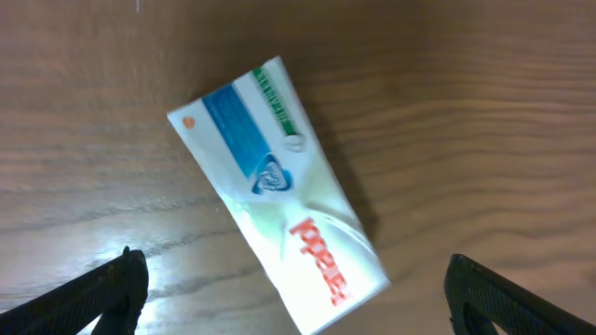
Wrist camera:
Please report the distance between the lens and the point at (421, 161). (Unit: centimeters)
17.3

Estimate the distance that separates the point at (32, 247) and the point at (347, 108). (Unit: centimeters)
16.8

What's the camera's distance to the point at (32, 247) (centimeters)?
14.1

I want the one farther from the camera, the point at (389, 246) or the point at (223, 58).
point at (389, 246)

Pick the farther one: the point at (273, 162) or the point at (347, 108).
point at (347, 108)

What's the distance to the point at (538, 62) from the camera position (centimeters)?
17.9

